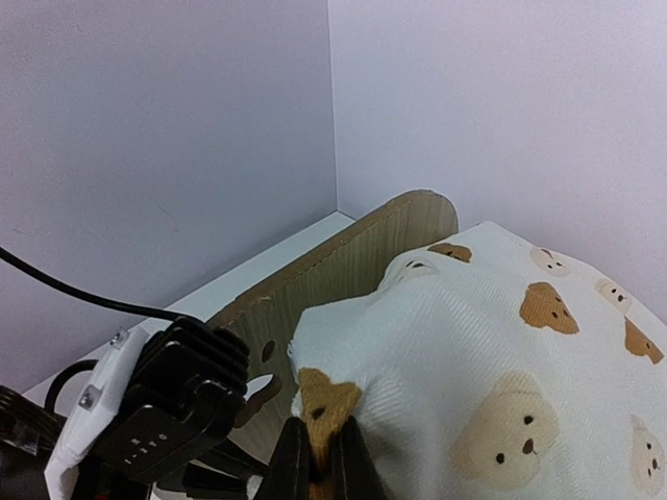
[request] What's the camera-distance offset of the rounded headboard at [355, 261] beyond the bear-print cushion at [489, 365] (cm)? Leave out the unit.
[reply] 13.2
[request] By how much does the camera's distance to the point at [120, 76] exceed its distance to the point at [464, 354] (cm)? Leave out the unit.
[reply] 25.3
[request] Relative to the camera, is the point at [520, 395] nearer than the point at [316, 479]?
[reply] Nope
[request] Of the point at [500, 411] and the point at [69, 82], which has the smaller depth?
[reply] point at [500, 411]
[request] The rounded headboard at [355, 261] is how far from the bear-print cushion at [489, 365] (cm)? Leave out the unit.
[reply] 14.1
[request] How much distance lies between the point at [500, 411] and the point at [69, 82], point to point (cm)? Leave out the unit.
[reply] 50.4
